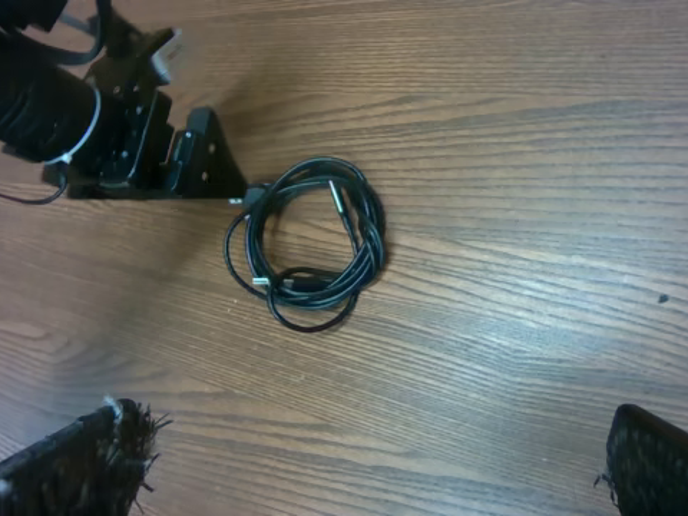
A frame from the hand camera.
How far is the spot at [513, 283] away from the spot at [244, 168] (centimetres)? Number only. Answer: 27.9
Give me the depth of the spot at [650, 98]. Report lengths in centimetres. Number only. Answer: 31.4
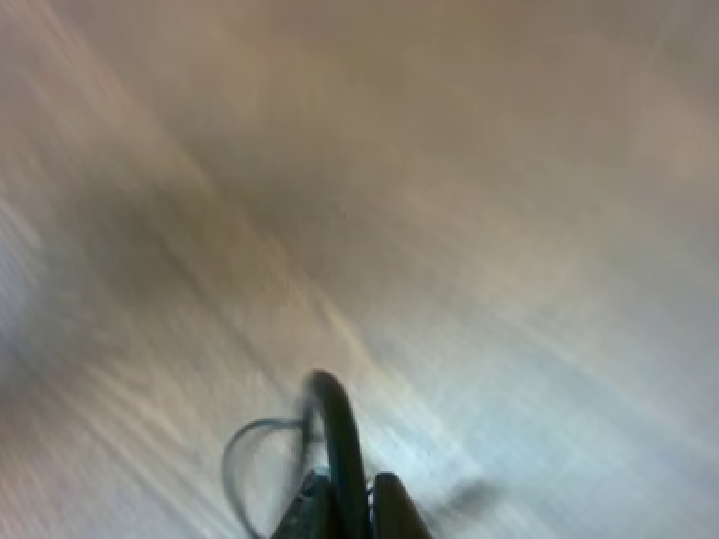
How far is the spot at [346, 282] away from the spot at [122, 2] (centimetres)? Number only. Answer: 45.3
Give me the depth of the spot at [142, 262]. Report lengths in centimetres. Number only. Answer: 56.7
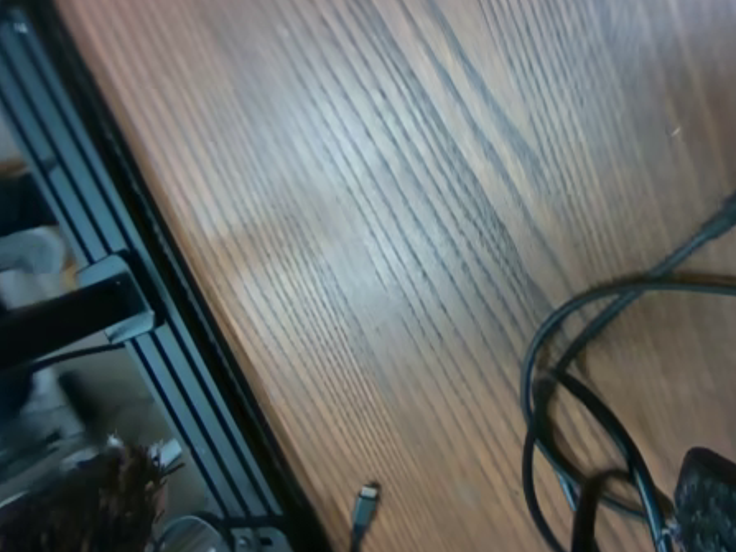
How far is the spot at [323, 430] away from the spot at [277, 284] (centimetres)? Number only. Answer: 8.8
Give me the depth of the spot at [323, 430]. Report lengths in centimetres. Number only. Answer: 30.7
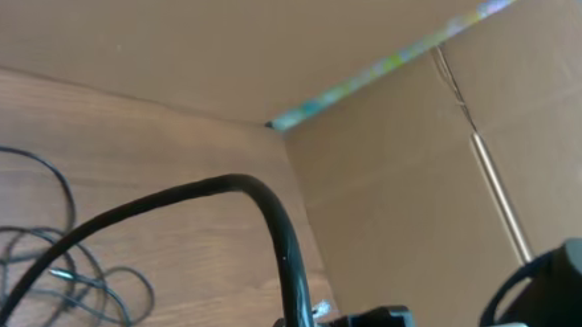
How far is the spot at [139, 291] away from the spot at [353, 25] (centimetres)? Number only. Answer: 58.0
Give me the depth of the spot at [320, 131]. Report lengths in centimetres. Number only. Answer: 109.5
